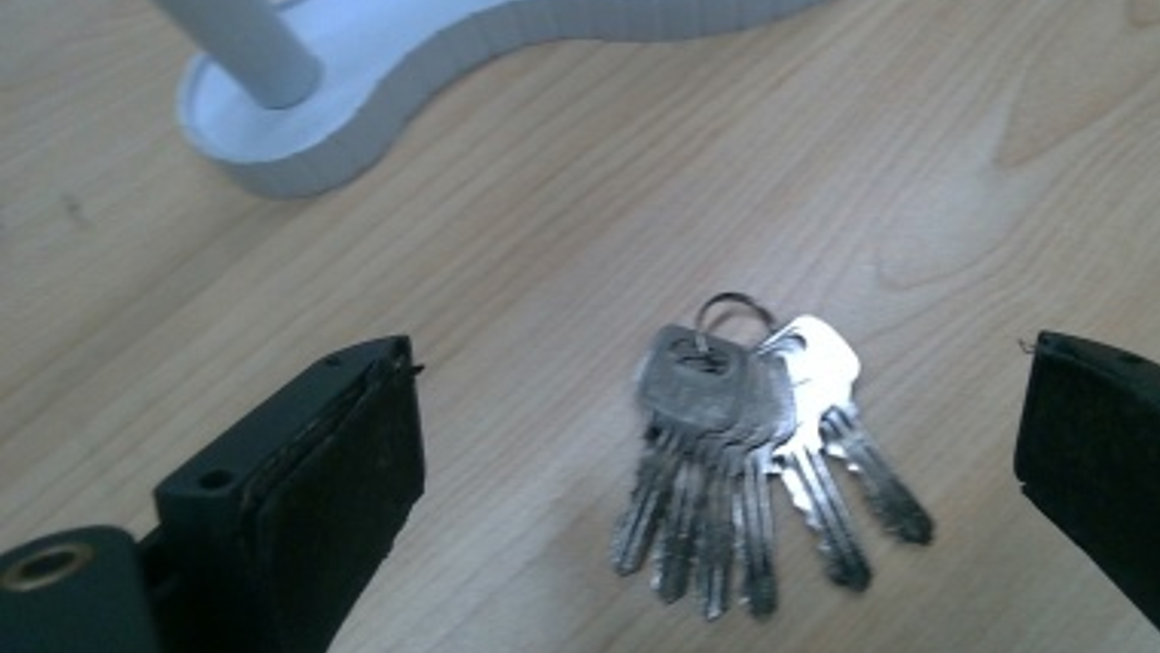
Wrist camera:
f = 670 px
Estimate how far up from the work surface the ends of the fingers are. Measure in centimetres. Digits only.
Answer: 3.2
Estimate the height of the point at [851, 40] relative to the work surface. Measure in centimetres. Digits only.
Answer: 0.0
